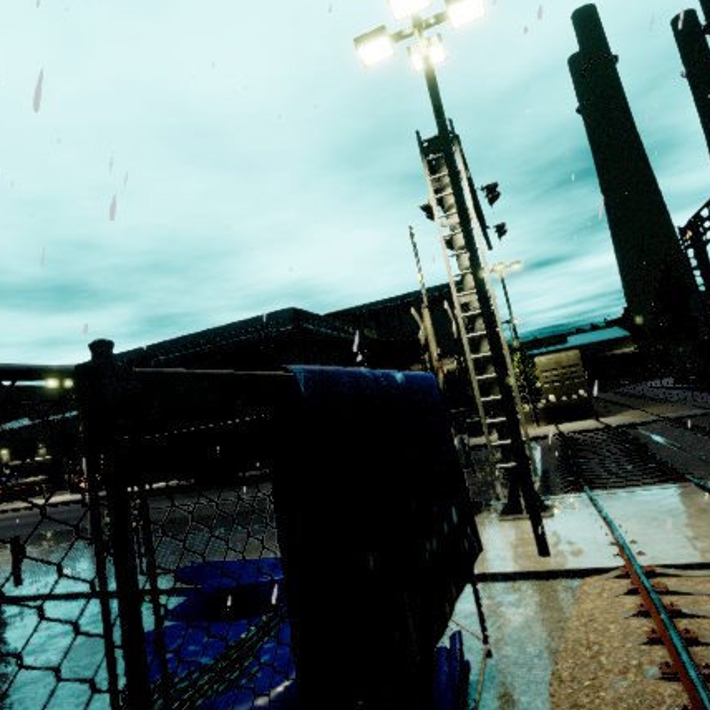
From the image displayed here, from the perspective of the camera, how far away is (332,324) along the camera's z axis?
1730 inches

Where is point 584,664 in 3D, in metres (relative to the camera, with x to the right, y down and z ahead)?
(2.27, 3.10, 5.84)

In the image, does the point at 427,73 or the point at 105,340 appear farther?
the point at 427,73

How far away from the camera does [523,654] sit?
6.30 m

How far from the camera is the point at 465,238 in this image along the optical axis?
9.63 meters

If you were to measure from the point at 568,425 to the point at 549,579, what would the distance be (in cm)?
2458

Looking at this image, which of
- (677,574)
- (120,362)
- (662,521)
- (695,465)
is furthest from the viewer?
(120,362)

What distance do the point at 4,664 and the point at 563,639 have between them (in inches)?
323

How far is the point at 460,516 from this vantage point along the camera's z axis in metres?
5.51

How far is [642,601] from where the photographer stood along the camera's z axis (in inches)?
278

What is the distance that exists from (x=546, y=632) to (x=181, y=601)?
6579 millimetres

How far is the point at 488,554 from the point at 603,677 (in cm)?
415

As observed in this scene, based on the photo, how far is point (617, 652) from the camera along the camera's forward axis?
5886 mm

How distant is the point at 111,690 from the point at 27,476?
67948 mm

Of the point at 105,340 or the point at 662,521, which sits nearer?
the point at 105,340

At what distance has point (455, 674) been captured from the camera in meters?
5.56

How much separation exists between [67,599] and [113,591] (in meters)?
1.35

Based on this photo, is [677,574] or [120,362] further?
[120,362]

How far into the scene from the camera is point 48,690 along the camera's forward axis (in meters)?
6.96

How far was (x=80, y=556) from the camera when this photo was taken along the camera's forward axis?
1528cm

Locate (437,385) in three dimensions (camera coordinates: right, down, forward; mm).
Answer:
(885, 316, 6120)

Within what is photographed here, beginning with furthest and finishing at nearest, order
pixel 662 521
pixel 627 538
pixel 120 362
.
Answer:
pixel 120 362 > pixel 662 521 > pixel 627 538

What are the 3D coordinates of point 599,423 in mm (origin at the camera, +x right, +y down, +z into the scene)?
(12492, 3416, 29350)
